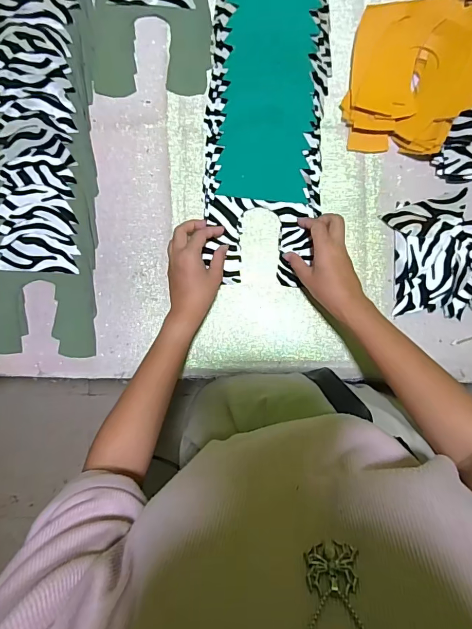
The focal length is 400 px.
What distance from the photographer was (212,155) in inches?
20.90

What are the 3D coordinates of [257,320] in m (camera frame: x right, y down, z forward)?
(0.029, 0.008, 0.543)

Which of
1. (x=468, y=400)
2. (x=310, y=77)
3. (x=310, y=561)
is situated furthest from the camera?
(x=310, y=77)

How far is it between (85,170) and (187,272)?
21.2cm

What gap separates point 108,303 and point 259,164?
0.276m

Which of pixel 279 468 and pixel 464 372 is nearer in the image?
pixel 279 468

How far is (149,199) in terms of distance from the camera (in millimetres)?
544

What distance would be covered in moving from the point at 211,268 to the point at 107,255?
153 mm

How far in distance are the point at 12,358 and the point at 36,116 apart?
326 mm

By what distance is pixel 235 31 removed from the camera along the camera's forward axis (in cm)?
52.0

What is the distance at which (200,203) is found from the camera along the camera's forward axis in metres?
0.539

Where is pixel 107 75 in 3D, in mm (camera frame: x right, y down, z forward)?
(-173, -320, 538)

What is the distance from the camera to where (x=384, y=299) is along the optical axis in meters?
0.541

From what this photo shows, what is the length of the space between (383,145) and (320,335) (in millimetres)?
264

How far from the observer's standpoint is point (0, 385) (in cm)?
129.0

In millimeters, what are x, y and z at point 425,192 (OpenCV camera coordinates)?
(251, -161, 530)

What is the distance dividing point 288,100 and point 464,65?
0.686ft

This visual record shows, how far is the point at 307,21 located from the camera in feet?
1.702

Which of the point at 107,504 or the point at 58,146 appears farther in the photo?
the point at 58,146

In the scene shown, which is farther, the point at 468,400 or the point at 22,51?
the point at 22,51

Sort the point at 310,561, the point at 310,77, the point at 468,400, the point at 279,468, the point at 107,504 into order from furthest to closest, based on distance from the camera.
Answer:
the point at 310,77 → the point at 468,400 → the point at 107,504 → the point at 279,468 → the point at 310,561

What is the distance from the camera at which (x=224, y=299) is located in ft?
1.781

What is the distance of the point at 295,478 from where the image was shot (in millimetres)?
266
